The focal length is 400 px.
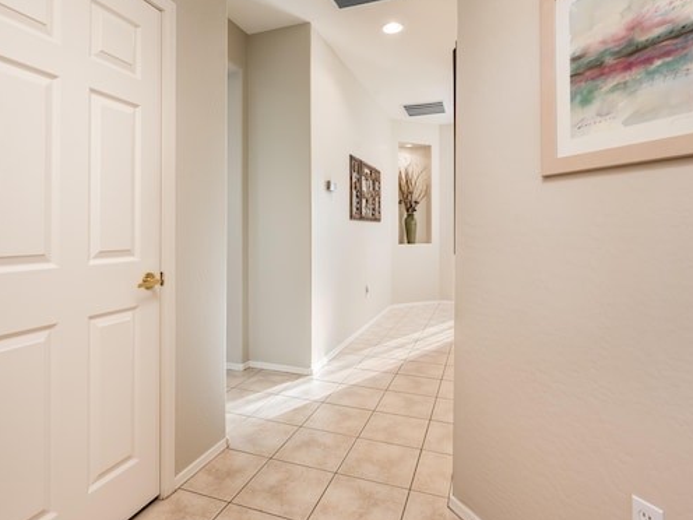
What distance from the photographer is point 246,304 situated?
348 cm

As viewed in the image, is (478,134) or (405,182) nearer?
(478,134)

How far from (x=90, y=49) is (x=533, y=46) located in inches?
59.8

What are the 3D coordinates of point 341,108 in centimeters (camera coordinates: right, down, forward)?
(-6, -156, 412)

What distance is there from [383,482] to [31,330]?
1584 mm

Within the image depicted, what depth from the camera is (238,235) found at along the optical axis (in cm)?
340

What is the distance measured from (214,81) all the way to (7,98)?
1.08 meters

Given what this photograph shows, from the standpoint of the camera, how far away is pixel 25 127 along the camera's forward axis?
3.87 feet

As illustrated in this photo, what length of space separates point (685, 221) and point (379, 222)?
4709mm

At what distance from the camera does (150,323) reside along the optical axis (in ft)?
5.45

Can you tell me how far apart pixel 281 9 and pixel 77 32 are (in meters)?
2.14

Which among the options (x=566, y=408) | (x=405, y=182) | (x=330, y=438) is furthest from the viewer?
(x=405, y=182)

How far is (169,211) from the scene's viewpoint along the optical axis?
1.74m

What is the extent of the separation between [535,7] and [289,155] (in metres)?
2.31

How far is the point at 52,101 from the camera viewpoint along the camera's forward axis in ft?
4.10

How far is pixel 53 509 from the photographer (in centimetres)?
126

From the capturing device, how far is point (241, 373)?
336 cm

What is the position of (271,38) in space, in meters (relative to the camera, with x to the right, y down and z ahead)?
(-0.65, -1.90, 3.41)

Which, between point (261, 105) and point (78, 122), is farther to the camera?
point (261, 105)

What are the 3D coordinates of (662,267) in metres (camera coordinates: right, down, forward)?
(0.77, 0.02, 1.00)

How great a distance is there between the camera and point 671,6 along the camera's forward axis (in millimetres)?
966

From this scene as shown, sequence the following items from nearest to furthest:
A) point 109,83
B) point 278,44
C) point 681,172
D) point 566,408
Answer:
point 681,172 → point 566,408 → point 109,83 → point 278,44

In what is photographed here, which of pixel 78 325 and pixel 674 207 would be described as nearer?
pixel 674 207
